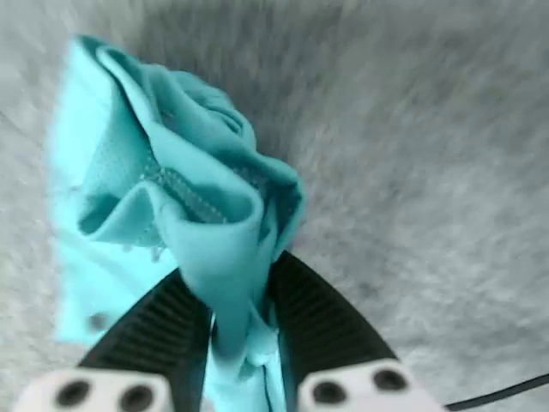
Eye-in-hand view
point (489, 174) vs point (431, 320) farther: Point (431, 320)
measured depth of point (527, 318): 171 mm
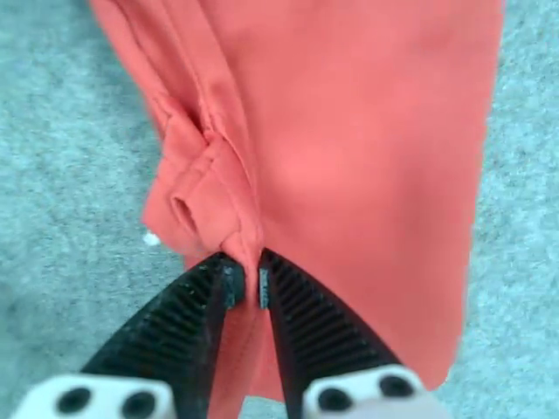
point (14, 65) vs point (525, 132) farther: Point (525, 132)
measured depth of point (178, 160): 131 mm
